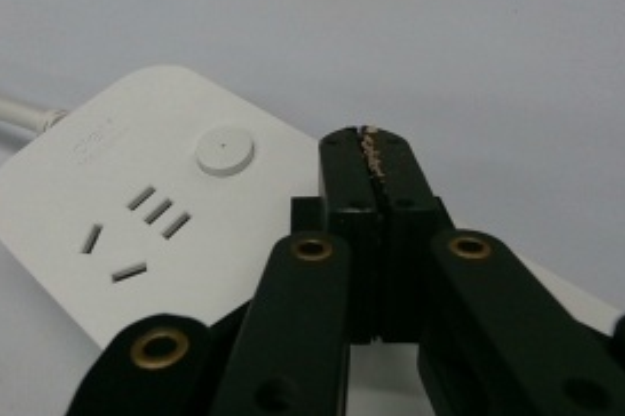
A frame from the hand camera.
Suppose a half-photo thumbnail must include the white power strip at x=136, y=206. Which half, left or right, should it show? left
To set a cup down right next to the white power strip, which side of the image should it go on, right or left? left
